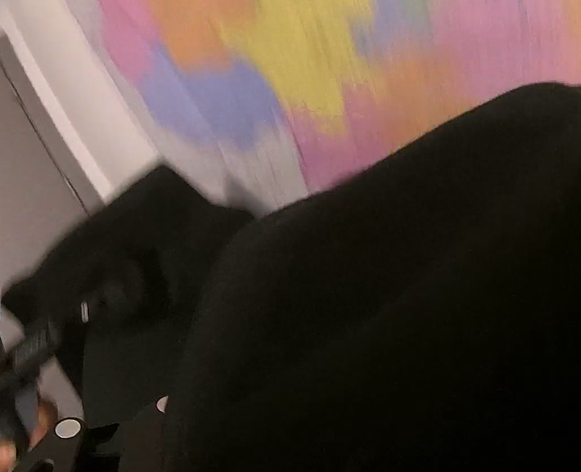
Input: How much larger is the depth of the surface at (35, 235) than that of the wall map @ (337, 2), in cm? Answer in JSON.
Output: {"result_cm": 95.4}
Input: which one is more distant the surface at (300, 107) or the surface at (58, 182)
Answer in JSON.
Output: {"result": "surface at (58, 182)"}
Input: Could you estimate how far the surface at (473, 95) is from the camera, in cm? Answer in JSON.
Output: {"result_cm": 17.3}
Input: i need the depth for the surface at (34, 81)
In cm, please. Answer in JSON.
Output: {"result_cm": 104.9}
